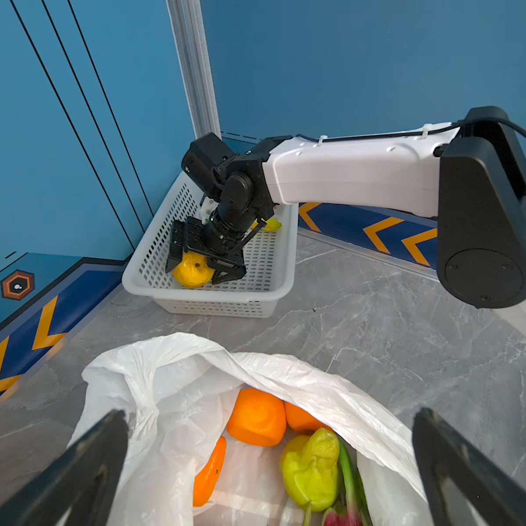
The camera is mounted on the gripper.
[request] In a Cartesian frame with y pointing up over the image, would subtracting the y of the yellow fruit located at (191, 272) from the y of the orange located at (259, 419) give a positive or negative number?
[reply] Negative.
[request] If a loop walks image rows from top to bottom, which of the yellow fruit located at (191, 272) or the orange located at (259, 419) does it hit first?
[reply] The yellow fruit.
